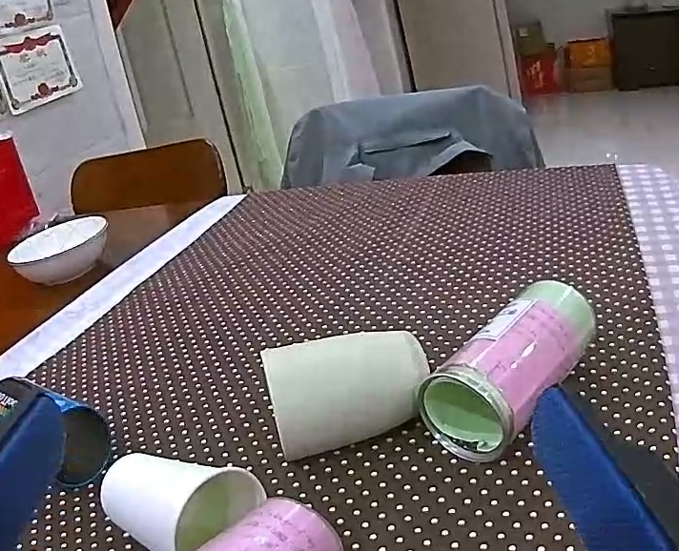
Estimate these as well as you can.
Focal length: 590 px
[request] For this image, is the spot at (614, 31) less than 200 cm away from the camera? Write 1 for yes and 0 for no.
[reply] 0
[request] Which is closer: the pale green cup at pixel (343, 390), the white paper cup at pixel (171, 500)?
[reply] The white paper cup.
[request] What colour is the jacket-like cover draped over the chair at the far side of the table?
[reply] Grey
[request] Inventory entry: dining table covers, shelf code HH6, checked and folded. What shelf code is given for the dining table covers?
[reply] The shelf code is HH6.
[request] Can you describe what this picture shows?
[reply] Several cups and cylindrical containers lie on their sides on a dotted tablecloth, with a bowl to the left, chairs behind the table and a room in the background.
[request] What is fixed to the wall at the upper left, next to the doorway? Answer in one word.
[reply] Certificates
